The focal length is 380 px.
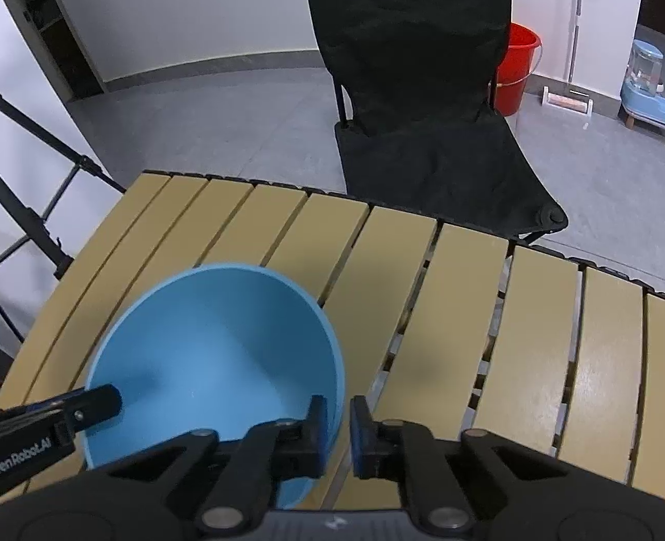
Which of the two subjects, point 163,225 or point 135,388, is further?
point 163,225

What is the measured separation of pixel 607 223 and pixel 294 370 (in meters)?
1.044

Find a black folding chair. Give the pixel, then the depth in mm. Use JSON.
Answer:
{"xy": [418, 96], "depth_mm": 678}

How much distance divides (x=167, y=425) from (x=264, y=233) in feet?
0.584

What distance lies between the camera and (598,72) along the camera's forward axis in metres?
1.016

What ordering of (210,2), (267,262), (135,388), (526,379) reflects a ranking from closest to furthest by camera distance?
(135,388), (526,379), (267,262), (210,2)

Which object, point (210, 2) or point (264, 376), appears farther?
point (210, 2)

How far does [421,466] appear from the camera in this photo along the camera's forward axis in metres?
0.071

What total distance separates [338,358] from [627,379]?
0.202 metres

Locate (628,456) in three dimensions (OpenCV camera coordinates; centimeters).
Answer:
(18.7, 10.9, 16.5)

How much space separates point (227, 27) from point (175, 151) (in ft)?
2.433

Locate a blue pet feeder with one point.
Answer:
[651, 91]

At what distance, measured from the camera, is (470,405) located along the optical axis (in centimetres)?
21.7

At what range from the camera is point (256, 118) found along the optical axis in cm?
139.8

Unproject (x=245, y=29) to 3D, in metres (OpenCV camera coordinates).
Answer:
(-0.411, -1.157, 1.531)

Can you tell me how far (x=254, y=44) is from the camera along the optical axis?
1.594 meters

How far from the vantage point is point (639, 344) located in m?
0.204

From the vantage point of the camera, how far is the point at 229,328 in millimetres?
205

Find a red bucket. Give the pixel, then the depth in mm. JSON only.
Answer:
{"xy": [516, 65], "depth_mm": 976}

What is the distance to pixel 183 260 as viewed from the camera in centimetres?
31.8
